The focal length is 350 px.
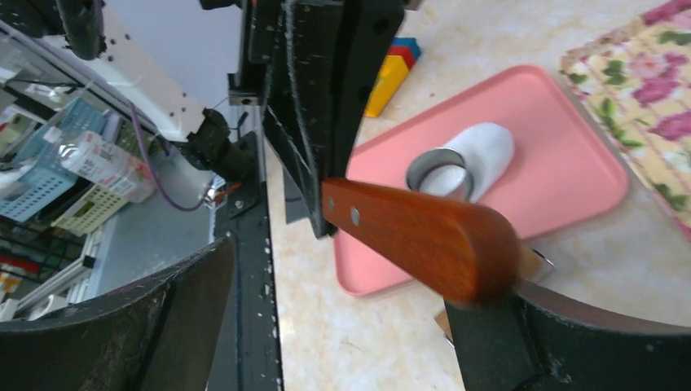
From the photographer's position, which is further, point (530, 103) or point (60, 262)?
point (60, 262)

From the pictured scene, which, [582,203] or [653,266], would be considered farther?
[582,203]

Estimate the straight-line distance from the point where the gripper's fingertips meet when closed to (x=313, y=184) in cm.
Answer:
4.6

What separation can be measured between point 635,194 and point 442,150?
0.18 m

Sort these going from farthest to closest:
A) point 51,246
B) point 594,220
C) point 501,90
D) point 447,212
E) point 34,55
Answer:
point 51,246 > point 34,55 > point 501,90 > point 594,220 > point 447,212

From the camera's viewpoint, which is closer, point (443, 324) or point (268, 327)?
point (443, 324)

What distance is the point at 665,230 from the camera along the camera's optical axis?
0.28m

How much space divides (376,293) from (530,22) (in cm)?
41.4

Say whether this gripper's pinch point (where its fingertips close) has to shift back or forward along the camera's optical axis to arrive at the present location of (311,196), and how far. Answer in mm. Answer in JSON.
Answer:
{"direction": "forward", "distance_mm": 43}

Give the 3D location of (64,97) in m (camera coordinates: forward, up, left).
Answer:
(1.059, 0.307, 0.855)

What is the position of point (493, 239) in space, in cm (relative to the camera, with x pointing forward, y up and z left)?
(7.7, -0.9, -3.2)

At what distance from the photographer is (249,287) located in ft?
1.66

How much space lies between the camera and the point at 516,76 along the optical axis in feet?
1.44

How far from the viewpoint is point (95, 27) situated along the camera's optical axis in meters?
0.38

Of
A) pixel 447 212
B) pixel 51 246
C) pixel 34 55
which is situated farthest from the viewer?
pixel 51 246

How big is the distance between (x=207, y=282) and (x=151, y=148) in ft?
3.13

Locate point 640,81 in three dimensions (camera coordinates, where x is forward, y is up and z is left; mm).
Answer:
(350, 118, -296)

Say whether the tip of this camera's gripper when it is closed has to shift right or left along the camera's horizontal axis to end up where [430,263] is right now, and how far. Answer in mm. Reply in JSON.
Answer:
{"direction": "right", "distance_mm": 26}

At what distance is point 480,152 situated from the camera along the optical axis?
379 millimetres

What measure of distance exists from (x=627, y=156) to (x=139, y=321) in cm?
39.7

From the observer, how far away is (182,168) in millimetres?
813

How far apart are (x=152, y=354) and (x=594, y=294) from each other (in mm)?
328

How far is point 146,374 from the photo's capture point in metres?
0.08

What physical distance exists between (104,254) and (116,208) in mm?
122

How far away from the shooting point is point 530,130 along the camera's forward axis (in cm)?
39.2

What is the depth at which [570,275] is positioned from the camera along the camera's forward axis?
30.5cm

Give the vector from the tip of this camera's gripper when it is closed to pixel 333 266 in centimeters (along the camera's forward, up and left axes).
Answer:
(30.0, -6.7, 1.2)
